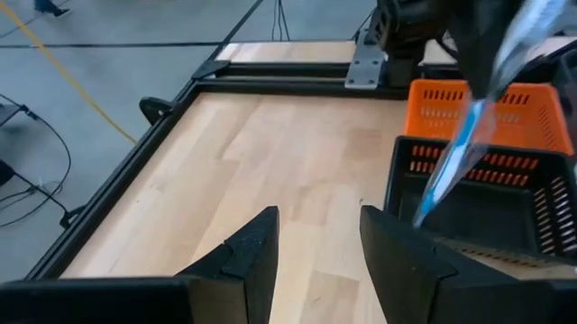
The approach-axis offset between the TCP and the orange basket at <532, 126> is 9.4 in.
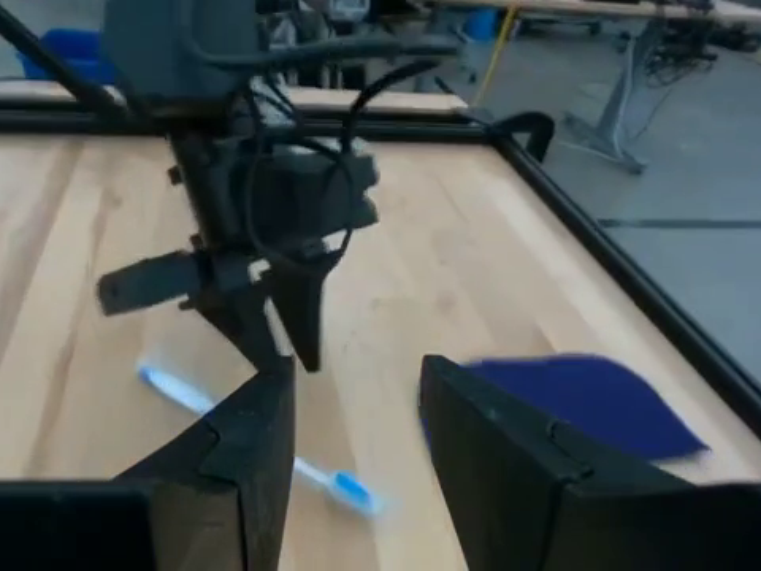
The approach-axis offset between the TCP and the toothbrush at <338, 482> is 5.9 in.
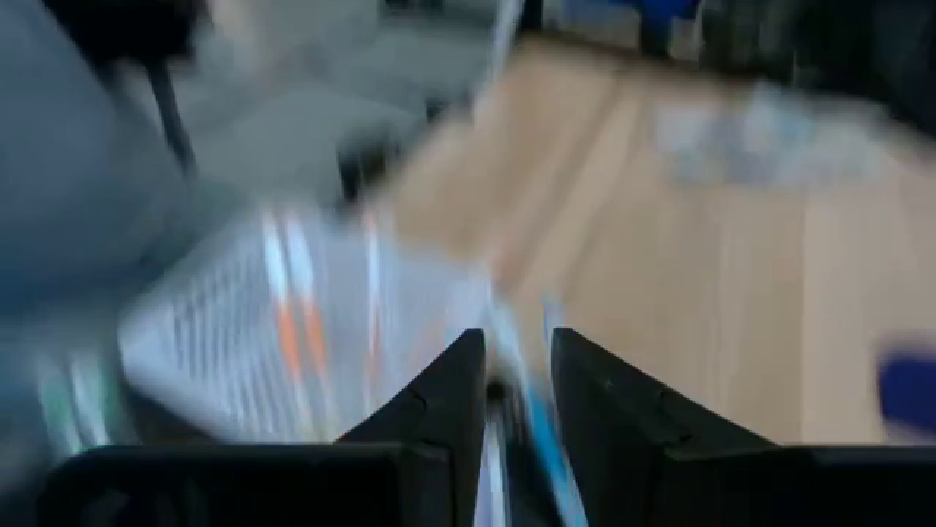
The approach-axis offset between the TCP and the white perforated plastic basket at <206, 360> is 7.9 in.
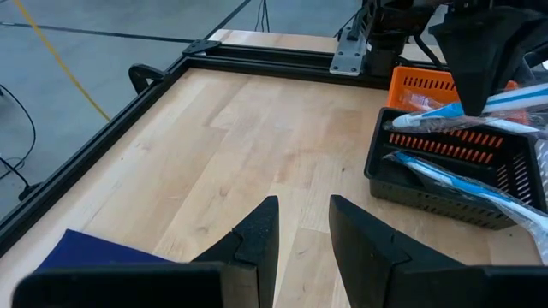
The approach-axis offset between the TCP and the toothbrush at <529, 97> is 4.0 in.
